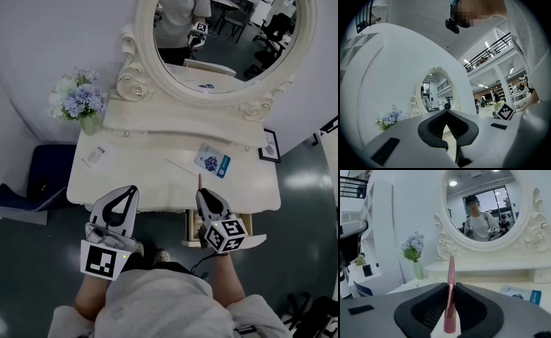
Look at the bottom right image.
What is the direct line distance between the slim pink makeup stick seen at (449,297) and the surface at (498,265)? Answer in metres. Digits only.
0.305
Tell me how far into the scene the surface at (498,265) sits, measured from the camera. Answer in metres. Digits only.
0.321
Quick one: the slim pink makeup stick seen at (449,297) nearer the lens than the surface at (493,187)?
Yes.
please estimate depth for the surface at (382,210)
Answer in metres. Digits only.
0.743
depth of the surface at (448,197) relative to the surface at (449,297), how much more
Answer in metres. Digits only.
0.358
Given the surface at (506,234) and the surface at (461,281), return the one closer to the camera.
surface at (506,234)
